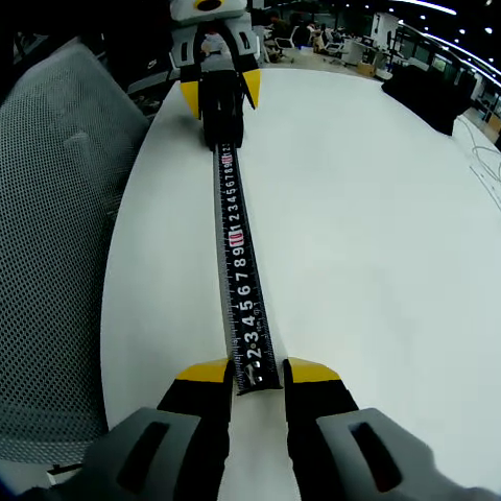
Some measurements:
**Question:** Ignore everything else; how wide is the tape measure at column 254, row 357?
**Answer:** 2.4 cm.

**Question:** If I'm looking through this camera, how far away is the tape measure at column 254, row 357?
**Answer:** 11.6 cm.

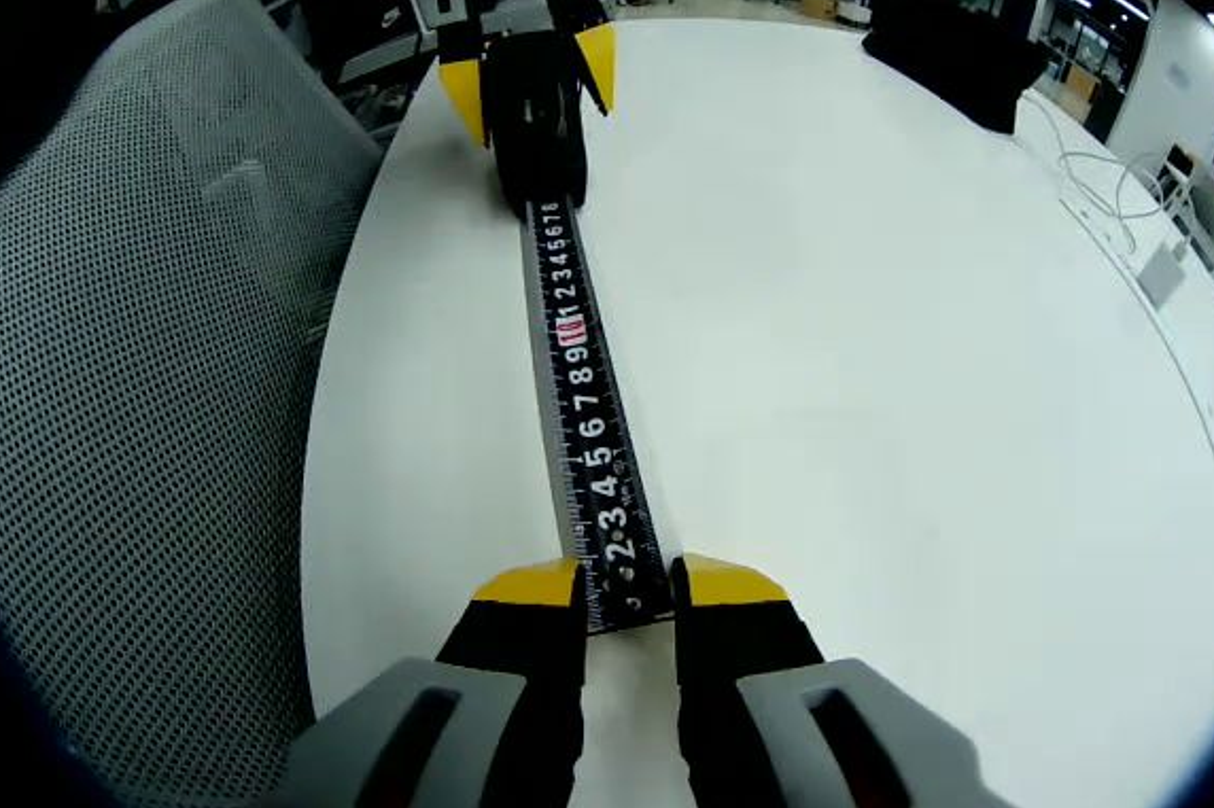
**Question:** If I'm looking through this camera, how far away is the tape measure at column 588, row 442?
**Answer:** 13.9 cm.

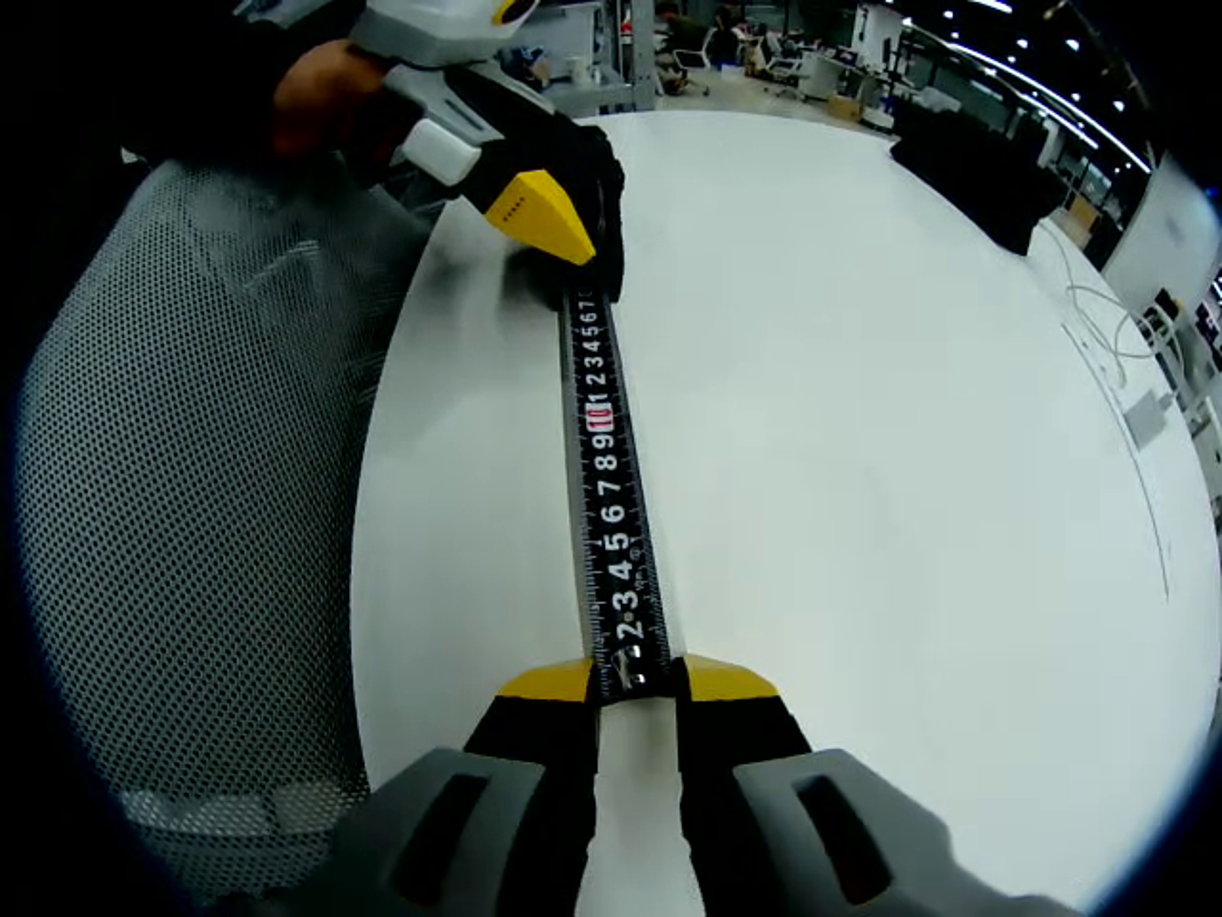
**Question:** If I'm looking through this camera, how far away is the tape measure at column 617, row 574?
**Answer:** 12.5 cm.

